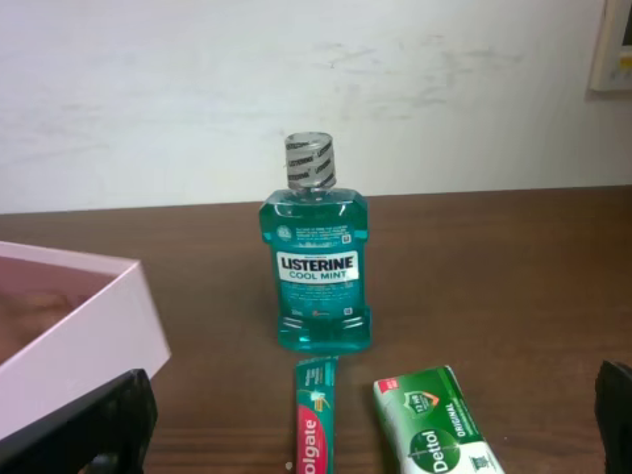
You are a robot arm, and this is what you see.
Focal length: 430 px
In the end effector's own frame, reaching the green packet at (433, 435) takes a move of 4.4 cm right, 14.2 cm down and 10.9 cm forward.
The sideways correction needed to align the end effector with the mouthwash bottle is 3.2 cm left.
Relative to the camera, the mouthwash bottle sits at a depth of 29.8 cm.
